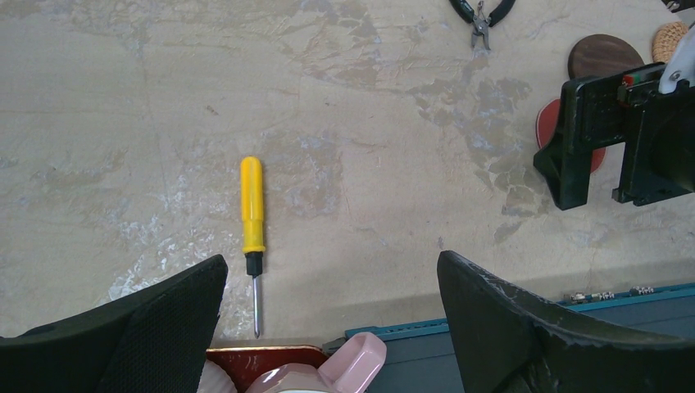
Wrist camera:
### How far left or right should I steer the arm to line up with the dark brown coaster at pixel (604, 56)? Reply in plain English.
Roughly 281 millimeters to the right for the dark brown coaster at pixel (604, 56).

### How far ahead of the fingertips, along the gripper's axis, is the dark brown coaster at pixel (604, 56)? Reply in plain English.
Something like 288 millimeters.

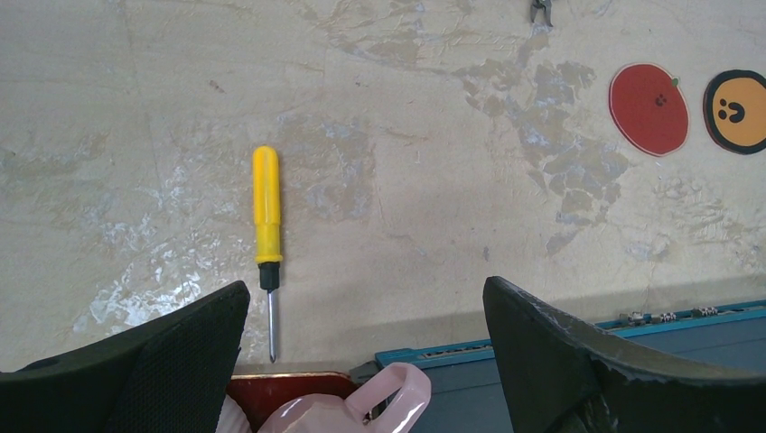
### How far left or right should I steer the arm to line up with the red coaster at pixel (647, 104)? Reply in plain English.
Roughly 243 millimeters to the right for the red coaster at pixel (647, 104).

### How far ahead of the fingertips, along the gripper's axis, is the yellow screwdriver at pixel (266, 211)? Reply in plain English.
Something like 101 millimeters.

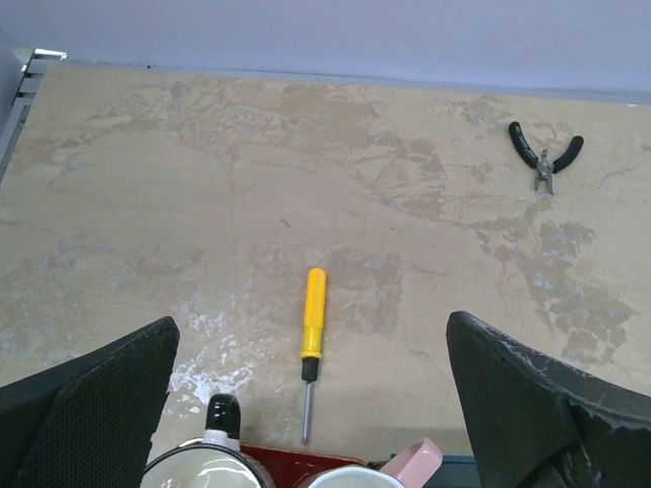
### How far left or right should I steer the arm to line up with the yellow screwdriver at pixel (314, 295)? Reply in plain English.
Roughly 13 millimeters to the left for the yellow screwdriver.

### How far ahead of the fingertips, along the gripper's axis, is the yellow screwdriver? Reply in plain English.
Something like 148 millimeters.

